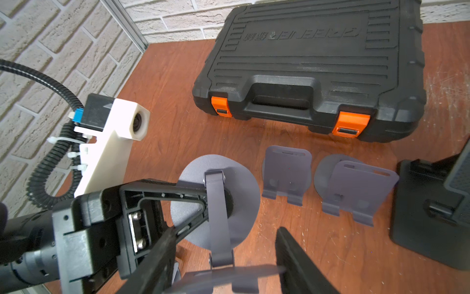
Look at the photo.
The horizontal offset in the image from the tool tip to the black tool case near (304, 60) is 134 mm to the right.
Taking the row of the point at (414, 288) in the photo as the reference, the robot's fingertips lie above it.
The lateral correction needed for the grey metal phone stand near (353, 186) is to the right.
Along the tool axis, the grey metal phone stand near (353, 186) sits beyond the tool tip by 101 mm.
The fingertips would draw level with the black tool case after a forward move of 259 mm.
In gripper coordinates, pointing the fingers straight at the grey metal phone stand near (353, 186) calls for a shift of 156 mm to the right and 47 mm down.
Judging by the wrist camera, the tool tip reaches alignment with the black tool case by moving up.
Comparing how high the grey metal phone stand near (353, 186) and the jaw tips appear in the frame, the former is higher.
